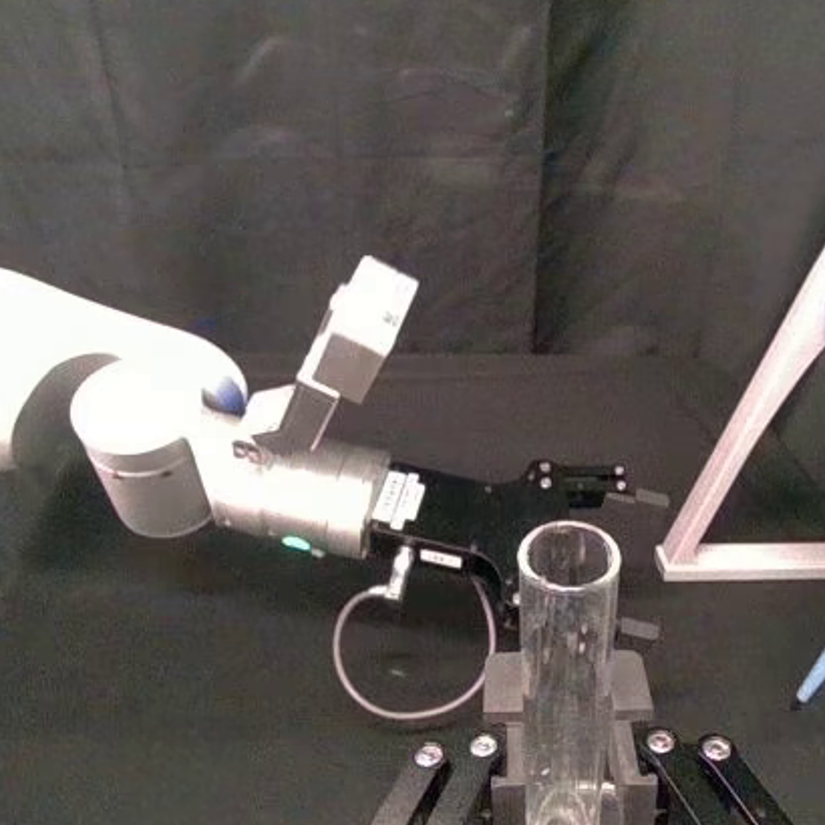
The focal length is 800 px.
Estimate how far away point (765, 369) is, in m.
0.48
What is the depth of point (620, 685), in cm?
14.7
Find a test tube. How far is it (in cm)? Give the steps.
Pixel: (570, 562)
Edge pixels: (524, 680), (610, 680)
Size in pixels = 610 - 524 = 86 px
Real size ~ 1.5 cm
Distance from the camera = focal length * real size / size in pixels = 800 * 1.5 / 86 = 14.0 cm
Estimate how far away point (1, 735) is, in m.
0.40
